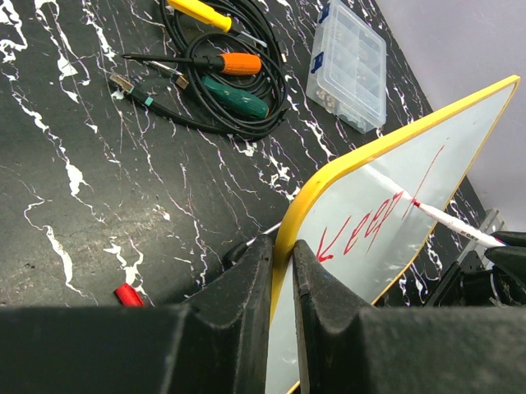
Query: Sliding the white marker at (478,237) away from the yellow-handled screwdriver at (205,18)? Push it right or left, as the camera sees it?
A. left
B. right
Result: B
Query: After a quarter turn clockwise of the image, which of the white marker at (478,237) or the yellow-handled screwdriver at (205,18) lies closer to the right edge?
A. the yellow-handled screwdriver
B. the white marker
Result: A
